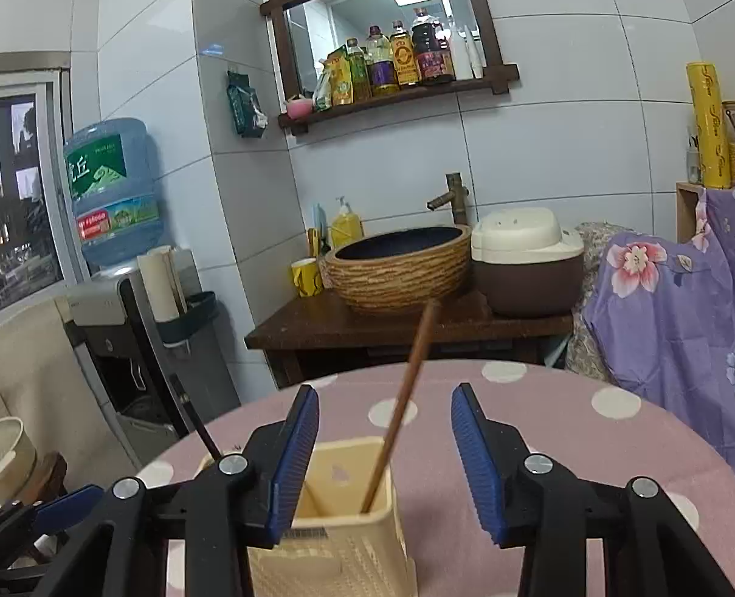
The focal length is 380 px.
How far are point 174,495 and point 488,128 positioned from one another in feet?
3.80

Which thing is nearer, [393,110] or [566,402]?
[566,402]

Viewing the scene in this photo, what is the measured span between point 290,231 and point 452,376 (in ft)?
2.69

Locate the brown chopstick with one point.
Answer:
(398, 411)

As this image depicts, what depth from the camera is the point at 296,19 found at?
103.3cm

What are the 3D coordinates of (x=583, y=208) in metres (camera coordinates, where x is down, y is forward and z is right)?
(-0.280, 0.991, 0.662)

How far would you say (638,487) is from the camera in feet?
0.20

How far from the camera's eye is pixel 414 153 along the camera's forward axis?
3.599ft

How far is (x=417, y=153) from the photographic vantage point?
3.590ft

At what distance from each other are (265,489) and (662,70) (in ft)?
4.50

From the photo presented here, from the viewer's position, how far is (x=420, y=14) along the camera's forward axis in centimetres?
85.0

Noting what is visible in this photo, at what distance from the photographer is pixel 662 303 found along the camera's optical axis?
0.55 metres

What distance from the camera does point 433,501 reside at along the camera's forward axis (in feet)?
1.14

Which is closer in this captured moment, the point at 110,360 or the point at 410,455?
the point at 410,455

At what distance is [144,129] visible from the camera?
843 millimetres

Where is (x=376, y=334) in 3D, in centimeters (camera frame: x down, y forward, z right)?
(7.7, 81.4, 2.0)

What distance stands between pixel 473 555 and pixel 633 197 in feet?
3.69

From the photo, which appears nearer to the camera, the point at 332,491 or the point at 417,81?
the point at 332,491
